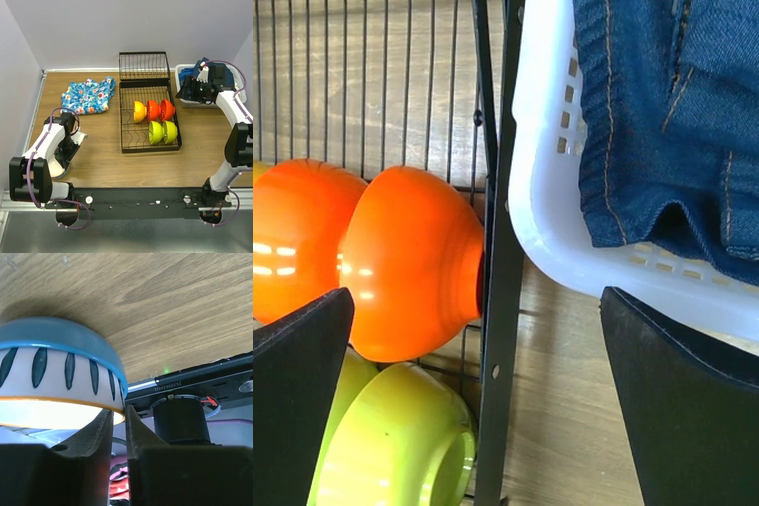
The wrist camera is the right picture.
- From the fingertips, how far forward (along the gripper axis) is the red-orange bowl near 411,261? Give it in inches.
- 1.8 in
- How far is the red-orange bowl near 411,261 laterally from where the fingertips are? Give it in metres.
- 0.032 m left
